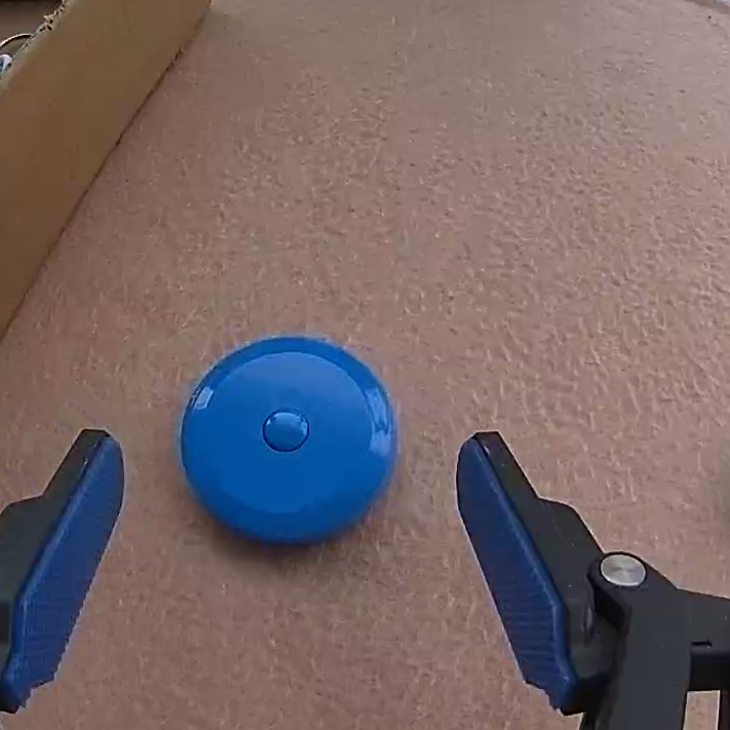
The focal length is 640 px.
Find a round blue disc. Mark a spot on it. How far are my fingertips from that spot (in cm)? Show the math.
Where the fingertips would meet: pixel (292, 450), depth ≈ 12.9 cm
Round blue disc: pixel (286, 427), depth ≈ 14.1 cm
Forward = object depth − fingertip depth = 14.1 − 12.9 = 1.2 cm
Right of the fingertips ≈ -0.1 cm
Down from the fingertips ≈ -0.2 cm
Distance = √(forward² + right² + down²) = √(1.2² + (-0.1)² + (-0.2)²) = 1.2 cm
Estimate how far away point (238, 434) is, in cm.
14.1
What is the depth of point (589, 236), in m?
0.173
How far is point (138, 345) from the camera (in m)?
0.173
